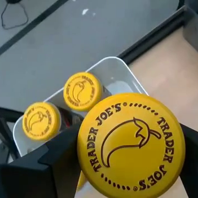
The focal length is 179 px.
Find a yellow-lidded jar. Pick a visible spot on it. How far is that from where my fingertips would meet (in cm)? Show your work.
Where the fingertips would meet: pixel (125, 131), depth: about 11.0 cm
Yellow-lidded jar: pixel (130, 144), depth: about 7.5 cm
Forward = object depth - fingertip depth = 7.5 - 11.0 = -3.5 cm
Right of the fingertips: about -0.1 cm
Down from the fingertips: about -0.1 cm
Straight-line distance = sqrt(forward^2 + right^2 + down^2) = sqrt((-3.5)^2 + (-0.1)^2 + (-0.1)^2) = 3.5 cm
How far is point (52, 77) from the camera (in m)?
1.352
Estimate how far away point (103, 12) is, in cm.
135.6
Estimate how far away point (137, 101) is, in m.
0.080
